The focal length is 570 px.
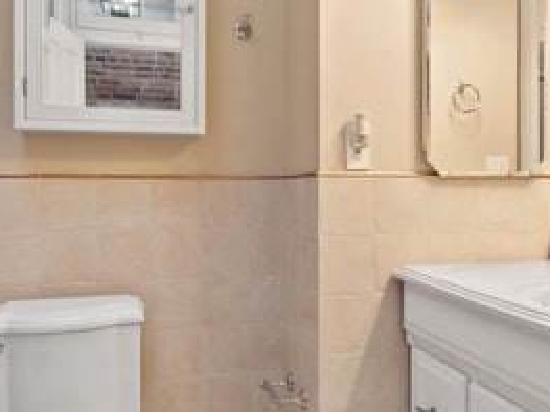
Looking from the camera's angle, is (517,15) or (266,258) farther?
(266,258)

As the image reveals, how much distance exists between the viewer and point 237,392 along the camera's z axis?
79.3 inches

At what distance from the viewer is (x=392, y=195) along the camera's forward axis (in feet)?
5.33

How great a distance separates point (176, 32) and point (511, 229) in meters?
1.24

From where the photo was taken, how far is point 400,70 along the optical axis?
1.65 metres

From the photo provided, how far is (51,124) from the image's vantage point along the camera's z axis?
1797 millimetres

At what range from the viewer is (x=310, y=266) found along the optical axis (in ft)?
5.45

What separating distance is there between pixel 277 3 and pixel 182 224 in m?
0.85

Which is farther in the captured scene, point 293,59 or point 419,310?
point 293,59

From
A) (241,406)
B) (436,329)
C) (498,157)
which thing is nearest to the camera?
(436,329)

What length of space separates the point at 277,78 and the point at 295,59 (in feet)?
0.58

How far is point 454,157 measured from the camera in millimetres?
1668

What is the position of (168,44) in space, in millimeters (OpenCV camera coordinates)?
(-339, -527, 1887)

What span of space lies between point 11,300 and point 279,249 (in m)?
0.86

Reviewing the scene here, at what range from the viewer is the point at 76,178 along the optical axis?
1.88 m

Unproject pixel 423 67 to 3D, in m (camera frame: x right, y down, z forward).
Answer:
(0.44, -0.41, 1.65)

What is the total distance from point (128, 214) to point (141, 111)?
338mm

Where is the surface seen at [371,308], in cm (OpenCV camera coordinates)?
(28, 29, 162)

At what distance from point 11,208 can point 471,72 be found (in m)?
1.47

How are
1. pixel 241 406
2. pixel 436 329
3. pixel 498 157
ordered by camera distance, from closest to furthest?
pixel 436 329, pixel 498 157, pixel 241 406

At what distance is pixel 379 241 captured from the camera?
1619 millimetres

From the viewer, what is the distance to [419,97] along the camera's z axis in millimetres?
1660

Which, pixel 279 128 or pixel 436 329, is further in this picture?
pixel 279 128
